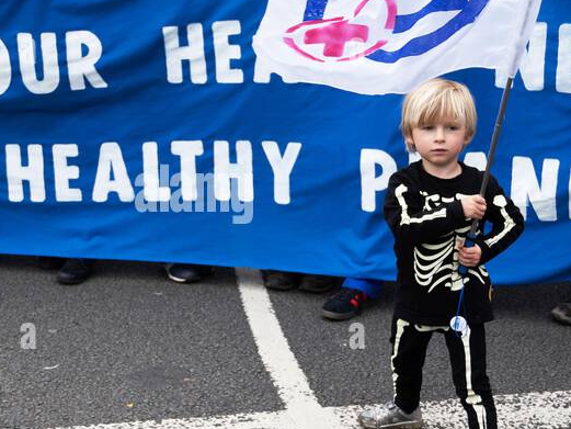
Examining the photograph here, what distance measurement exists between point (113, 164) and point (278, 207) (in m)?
0.84

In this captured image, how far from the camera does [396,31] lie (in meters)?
4.50

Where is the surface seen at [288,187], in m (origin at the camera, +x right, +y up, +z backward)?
(0.01, 0.12, -5.14)

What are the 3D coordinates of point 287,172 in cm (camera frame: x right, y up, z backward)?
(1, 19, -513)

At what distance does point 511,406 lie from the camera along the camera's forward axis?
3948mm

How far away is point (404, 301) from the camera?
3.50 m

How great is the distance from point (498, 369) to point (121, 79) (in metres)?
2.23

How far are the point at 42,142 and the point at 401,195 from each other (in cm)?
252

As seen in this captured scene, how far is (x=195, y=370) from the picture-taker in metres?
4.22

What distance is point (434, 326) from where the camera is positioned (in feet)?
11.4

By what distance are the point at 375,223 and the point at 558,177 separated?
0.80m

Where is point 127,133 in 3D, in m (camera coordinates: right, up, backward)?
(-0.75, 0.39, -5.33)

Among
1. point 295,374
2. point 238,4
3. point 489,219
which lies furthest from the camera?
point 238,4

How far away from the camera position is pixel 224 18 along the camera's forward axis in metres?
5.12

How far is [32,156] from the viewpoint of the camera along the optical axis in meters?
5.43

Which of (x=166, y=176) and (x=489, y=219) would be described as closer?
(x=489, y=219)

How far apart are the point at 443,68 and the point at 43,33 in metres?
2.02

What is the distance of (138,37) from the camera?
5.24 meters

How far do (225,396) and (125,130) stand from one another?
1796mm

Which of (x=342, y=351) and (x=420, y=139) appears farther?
(x=342, y=351)

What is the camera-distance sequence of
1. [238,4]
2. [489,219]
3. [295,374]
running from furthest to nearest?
1. [238,4]
2. [295,374]
3. [489,219]

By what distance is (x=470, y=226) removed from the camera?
3410 mm

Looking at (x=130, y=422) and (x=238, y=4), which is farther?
(x=238, y=4)
